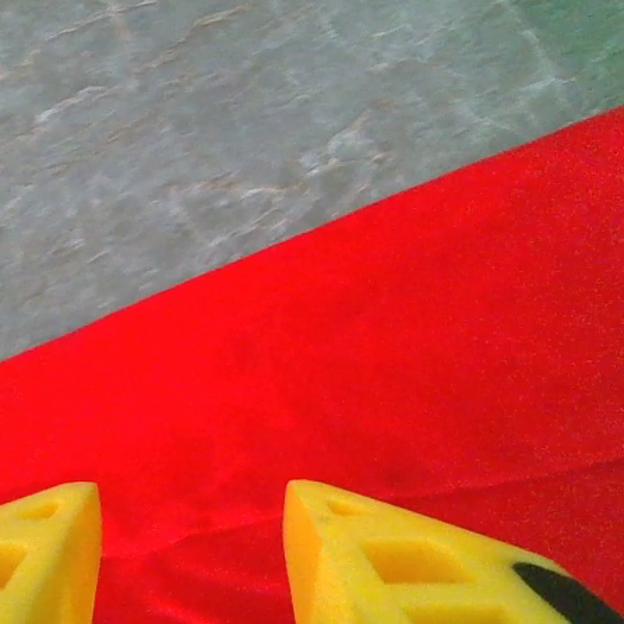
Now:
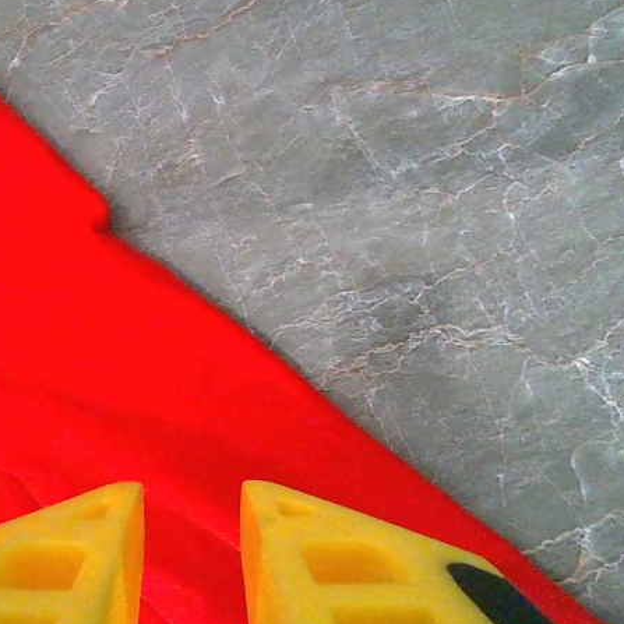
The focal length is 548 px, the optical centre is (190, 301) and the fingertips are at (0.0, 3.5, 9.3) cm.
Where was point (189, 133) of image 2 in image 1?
[73, 225]
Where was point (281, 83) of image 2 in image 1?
[137, 187]
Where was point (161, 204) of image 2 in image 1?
[53, 278]
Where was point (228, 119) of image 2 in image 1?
[100, 213]
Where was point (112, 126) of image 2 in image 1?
[22, 223]
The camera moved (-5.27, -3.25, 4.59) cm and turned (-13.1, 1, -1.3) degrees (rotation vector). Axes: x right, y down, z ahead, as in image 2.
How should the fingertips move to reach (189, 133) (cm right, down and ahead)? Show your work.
Match in image 1: (73, 225)
Lens distortion: small
Without the rotation = (73, 225) rotated by (13.1, -1, 1.3) degrees = (59, 87)
Parallax in x = 59 − 189 = -130 px
Pixels from centre = 59 − 190 = -131 px
Depth = (focal length × move right − pixels from centre × move ahead) / parallax = (548 × (-5.27) − (-131) × 4.59) / (-130) = (-2887.96 − (-601.29)) / (-130) = -2286.67 / (-130) = 17.6 cm
Right of the camera = (x − centre x) × depth / focal length = (189 − 190) × 17.6 / 548 = 0.0 cm
Down from the camera = (y − centre y) × depth / focal length = (133 − 301) × 17.6 / 548 = -5.4 cm
Offset = (right, down, depth) − fingertips = (0.0, -5.4, 17.6) − (0.0, 3.5, 9.3) = (0.0, -8.9, 8.3) cm
Between the fingers? no
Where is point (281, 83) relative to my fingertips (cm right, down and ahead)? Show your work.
Match in image 1: (137, 187)
Lens distortion: small
Without the rotation = (137, 187) rotated by (13.1, -1, 1.3) degrees = (127, 45)
Parallax in x = 127 − 281 = -154 px
Pixels from centre = 127 − 190 = -63 px
Depth = (focal length × move right − pixels from centre × move ahead) / parallax = (548 × (-5.27) − (-63) × 4.59) / (-154) = (-2887.96 − (-289.17)) / (-154) = -2598.79 / (-154) = 16.9 cm
Right of the camera = (x − centre x) × depth / focal length = (281 − 190) × 16.9 / 548 = 2.8 cm
Down from the camera = (y − centre y) × depth / focal length = (83 − 301) × 16.9 / 548 = -6.7 cm
Offset = (right, down, depth) − fingertips = (2.8, -6.7, 16.9) − (0.0, 3.5, 9.3) = (2.8, -10.2, 7.6) cm
Between the fingers? no
